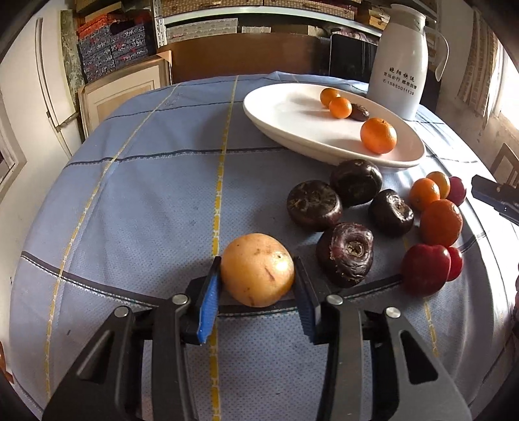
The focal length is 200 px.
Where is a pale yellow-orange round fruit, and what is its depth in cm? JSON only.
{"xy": [256, 268], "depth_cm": 9.6}
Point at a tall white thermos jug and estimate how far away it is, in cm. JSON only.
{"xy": [397, 81], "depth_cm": 27.8}
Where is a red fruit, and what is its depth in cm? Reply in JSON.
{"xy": [415, 272], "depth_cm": 9.7}
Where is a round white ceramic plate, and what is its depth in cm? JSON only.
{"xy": [289, 113], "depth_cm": 26.8}
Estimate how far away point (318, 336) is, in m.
0.065
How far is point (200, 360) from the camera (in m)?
0.090
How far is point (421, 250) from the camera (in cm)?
9.9
